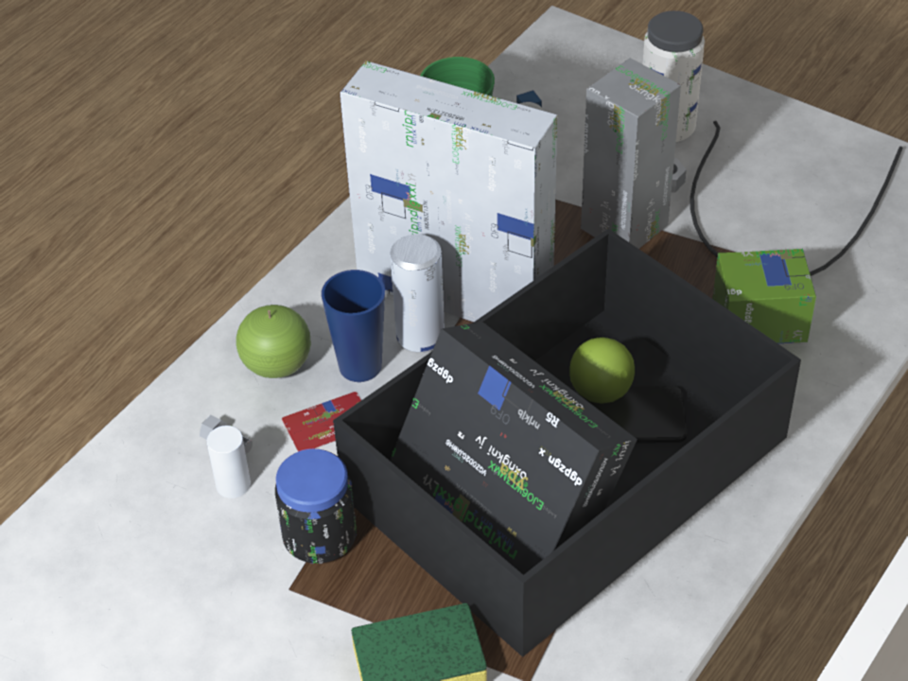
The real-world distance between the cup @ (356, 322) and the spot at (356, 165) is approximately 0.6ft.
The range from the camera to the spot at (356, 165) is 5.9ft.
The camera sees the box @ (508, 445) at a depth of 5.2ft.
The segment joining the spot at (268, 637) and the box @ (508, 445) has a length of 1.0ft.
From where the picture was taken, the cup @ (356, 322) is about 5.7ft away.
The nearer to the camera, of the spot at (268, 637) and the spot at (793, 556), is the spot at (268, 637).
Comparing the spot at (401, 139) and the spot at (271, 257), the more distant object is the spot at (271, 257).
